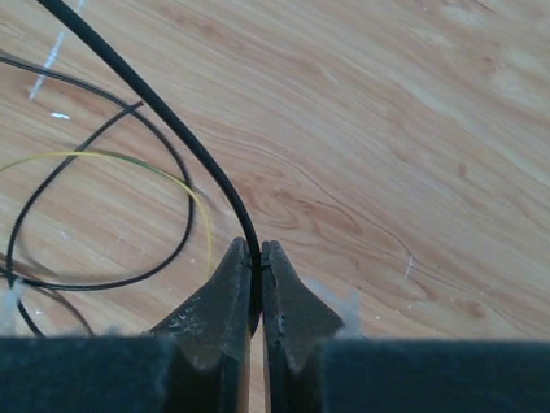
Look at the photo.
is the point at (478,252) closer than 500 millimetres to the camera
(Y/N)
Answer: Y
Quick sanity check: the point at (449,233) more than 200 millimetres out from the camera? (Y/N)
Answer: Y
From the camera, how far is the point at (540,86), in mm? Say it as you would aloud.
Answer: three hundred thirty-three millimetres
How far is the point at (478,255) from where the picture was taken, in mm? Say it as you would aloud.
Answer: three hundred two millimetres
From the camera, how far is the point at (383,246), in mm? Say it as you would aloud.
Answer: two hundred ninety-three millimetres
